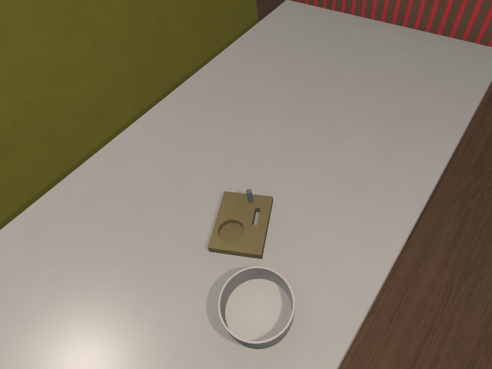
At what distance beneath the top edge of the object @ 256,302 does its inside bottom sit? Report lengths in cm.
4
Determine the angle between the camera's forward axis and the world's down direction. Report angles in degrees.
38
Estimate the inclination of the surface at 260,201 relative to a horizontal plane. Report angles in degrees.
0
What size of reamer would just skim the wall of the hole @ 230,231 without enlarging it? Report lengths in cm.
4
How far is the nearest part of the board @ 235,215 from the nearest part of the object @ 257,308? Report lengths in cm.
3
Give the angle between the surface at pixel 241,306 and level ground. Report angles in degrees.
0
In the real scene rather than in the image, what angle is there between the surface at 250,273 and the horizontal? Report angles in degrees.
88
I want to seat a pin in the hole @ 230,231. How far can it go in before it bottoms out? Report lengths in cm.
1
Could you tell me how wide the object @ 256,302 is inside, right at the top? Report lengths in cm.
10
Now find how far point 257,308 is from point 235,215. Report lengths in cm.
16
